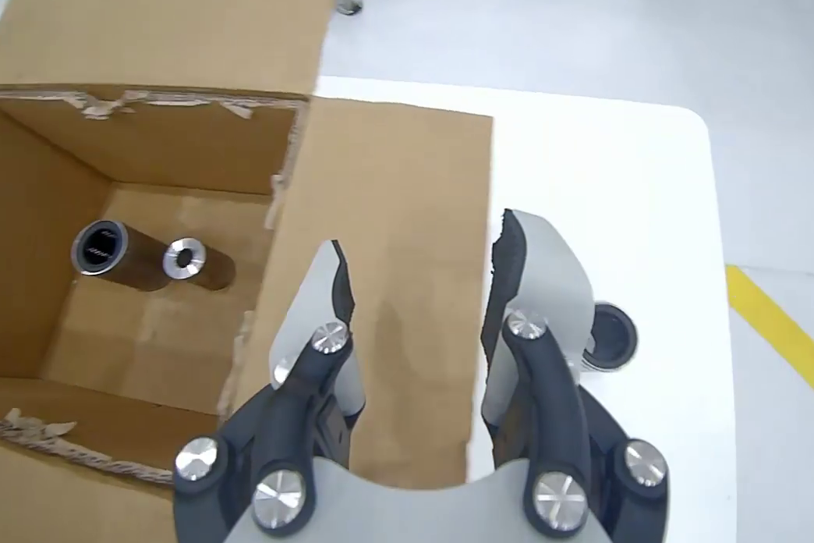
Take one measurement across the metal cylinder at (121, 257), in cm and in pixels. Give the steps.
Actual span ≈ 4.9 cm
Edges: (115, 281), (129, 227)
Span in pixels = sqrt((129 - 115)^2 + (281 - 227)^2) = 56 px
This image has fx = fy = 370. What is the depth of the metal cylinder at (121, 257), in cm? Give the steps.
Depth = focal length * actual span / span in pixels = 370 * 4.9 / 56 = 32.4 cm
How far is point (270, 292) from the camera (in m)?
0.201
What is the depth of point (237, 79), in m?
0.243
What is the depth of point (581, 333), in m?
0.082
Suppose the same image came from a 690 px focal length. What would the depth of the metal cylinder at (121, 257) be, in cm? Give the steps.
Depth = focal length * actual span / span in pixels = 690 * 4.9 / 56 = 60.4 cm
